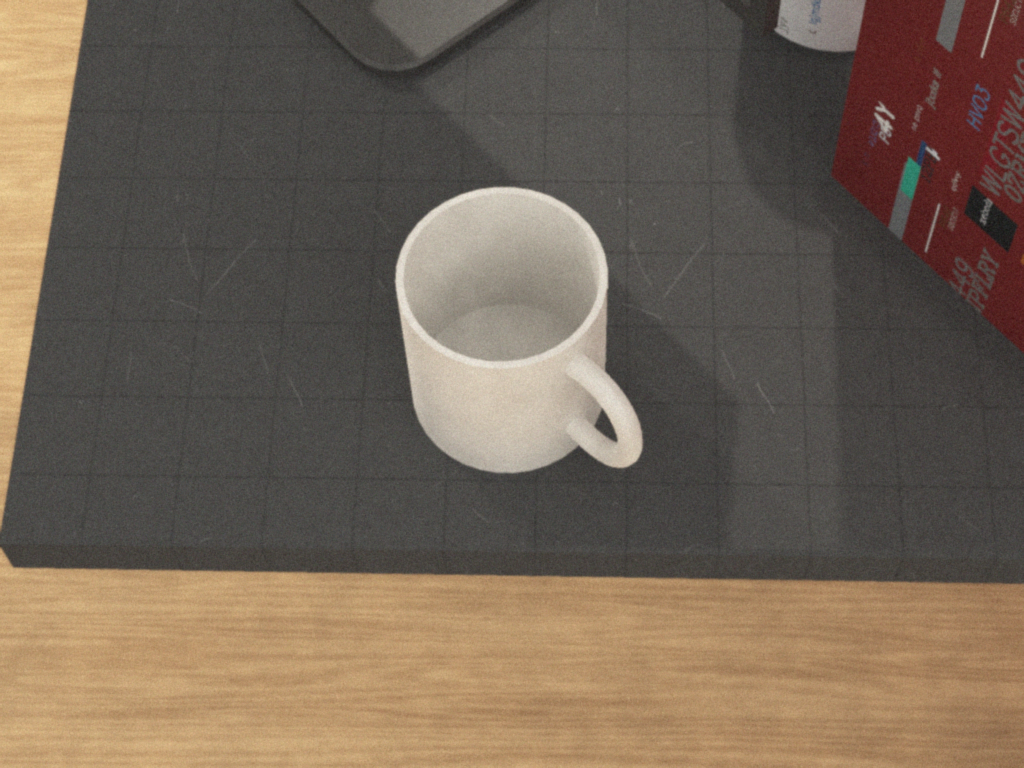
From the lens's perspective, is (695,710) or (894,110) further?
(695,710)

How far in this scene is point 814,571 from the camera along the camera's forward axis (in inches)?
33.32

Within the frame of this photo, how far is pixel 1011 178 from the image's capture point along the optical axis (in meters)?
0.799

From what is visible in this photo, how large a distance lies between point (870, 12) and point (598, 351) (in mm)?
176

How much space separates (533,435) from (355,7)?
0.257 meters

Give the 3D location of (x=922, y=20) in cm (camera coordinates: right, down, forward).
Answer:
(16.1, -14.2, 78.5)

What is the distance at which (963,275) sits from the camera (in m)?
0.875

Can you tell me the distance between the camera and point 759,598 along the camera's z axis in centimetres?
149.2

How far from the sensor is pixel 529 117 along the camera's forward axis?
3.084ft

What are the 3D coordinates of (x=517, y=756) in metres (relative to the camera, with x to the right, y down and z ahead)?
(0.004, 0.267, 1.439)

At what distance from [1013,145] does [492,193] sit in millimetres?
206

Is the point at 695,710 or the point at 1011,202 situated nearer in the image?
the point at 1011,202

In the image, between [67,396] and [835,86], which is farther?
[835,86]

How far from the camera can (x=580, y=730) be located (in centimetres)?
144.7

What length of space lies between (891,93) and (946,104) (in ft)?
0.113

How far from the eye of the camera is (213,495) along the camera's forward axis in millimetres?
851

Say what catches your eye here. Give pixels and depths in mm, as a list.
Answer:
- mug (505, 308): 886 mm

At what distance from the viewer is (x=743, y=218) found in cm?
91.0
